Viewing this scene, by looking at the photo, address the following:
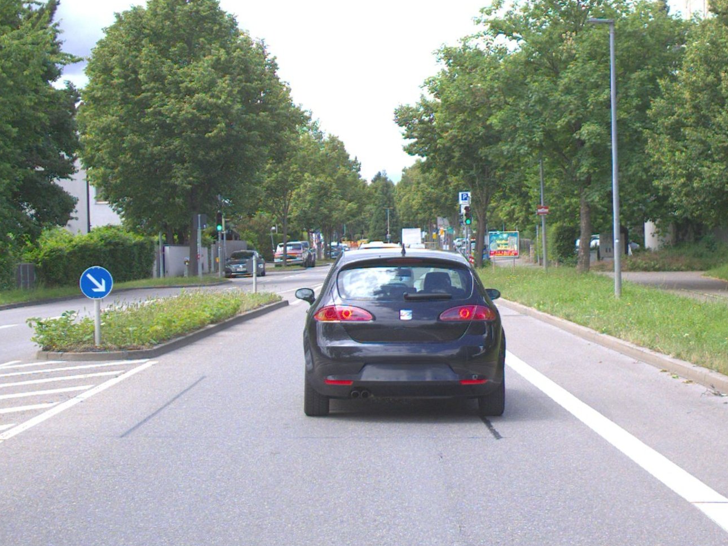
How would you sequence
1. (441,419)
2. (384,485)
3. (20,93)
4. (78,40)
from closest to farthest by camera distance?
(384,485)
(441,419)
(20,93)
(78,40)

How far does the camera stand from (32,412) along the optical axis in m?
16.9

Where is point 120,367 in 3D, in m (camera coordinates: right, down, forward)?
(-2.86, 1.10, 22.75)

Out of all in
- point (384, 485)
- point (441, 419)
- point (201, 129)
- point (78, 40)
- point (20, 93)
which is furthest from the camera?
point (201, 129)

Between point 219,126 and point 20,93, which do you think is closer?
point 20,93

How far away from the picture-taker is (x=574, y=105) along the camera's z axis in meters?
63.3

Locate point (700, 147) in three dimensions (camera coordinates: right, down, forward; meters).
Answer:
(10.47, -3.87, 59.98)

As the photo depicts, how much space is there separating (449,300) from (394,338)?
23.6 inches

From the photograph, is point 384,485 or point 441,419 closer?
point 384,485

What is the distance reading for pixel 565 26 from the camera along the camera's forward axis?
64.2 metres

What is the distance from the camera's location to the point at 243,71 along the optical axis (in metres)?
80.0

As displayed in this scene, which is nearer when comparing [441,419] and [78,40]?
[441,419]

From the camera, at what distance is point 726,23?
198 ft

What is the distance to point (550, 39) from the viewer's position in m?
63.7

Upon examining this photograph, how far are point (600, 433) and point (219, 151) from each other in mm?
63571

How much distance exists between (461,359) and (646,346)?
10365 mm

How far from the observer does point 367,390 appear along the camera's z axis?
1537cm

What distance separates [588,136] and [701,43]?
562cm

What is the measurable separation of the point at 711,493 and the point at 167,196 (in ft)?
226

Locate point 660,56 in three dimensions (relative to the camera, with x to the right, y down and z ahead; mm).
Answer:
(9916, -7192, 64571)

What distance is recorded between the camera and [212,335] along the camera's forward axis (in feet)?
94.2

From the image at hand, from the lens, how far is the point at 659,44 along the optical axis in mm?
63681

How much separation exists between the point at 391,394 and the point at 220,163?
64055 mm
